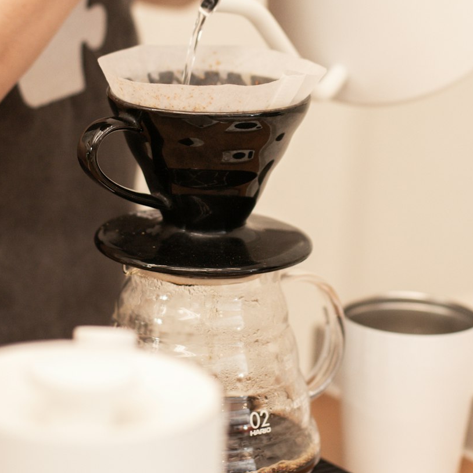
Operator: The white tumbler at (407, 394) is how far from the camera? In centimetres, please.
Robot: about 87.3 cm
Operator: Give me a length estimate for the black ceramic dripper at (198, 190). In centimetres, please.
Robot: about 12.9 cm
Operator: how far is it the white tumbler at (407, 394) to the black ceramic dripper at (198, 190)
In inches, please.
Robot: about 7.9 in
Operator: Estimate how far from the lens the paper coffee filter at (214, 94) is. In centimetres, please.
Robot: about 74.0 cm
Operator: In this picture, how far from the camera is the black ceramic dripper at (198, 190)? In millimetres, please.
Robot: about 771 mm
